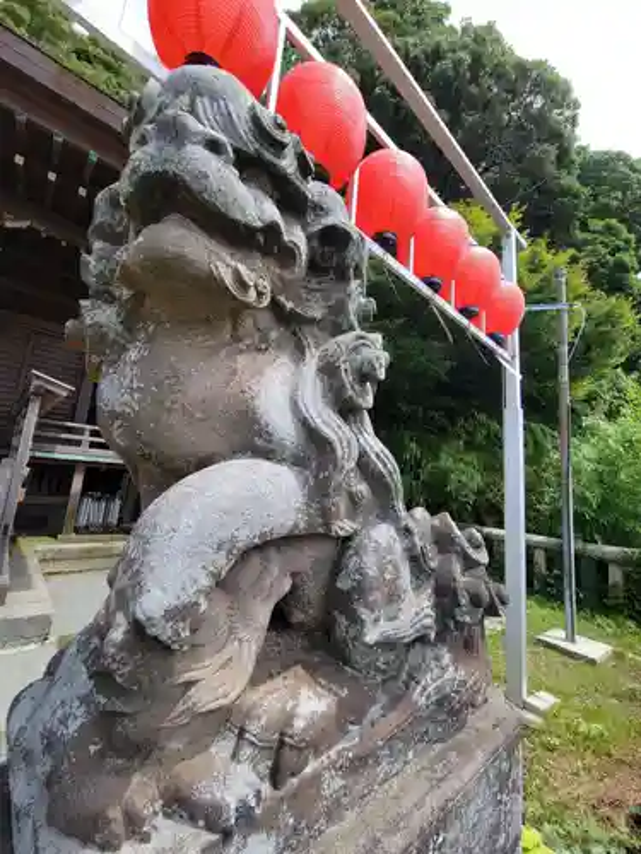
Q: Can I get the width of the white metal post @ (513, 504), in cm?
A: Approximately 10.5 cm.
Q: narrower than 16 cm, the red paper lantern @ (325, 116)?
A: No.
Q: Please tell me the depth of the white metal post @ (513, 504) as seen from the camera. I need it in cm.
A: Approximately 401.0 cm.
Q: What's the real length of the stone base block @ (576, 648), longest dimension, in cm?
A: Approximately 53.7 cm.
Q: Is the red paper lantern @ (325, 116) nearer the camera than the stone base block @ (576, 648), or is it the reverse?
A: The red paper lantern.
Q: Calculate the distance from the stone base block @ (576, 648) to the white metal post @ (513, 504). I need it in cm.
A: Approximately 147.6 cm.
